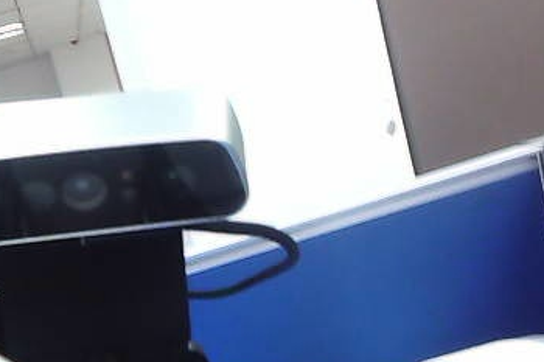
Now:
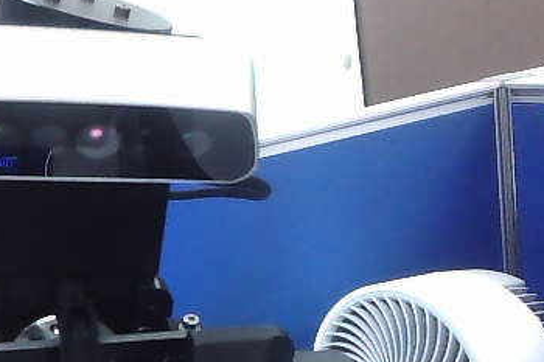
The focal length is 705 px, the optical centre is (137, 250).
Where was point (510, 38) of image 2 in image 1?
out of view
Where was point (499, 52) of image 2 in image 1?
out of view
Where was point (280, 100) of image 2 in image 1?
[327, 169]
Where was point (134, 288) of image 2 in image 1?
moved
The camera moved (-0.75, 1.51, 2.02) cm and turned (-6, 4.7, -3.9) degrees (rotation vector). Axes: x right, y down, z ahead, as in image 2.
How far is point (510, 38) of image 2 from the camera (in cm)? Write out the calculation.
Match in image 1: out of view, so can't triangulate
Estimated depth ≈ 198.3 cm
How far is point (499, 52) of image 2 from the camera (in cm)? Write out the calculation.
Match in image 1: out of view, so can't triangulate
Estimated depth ≈ 200.2 cm
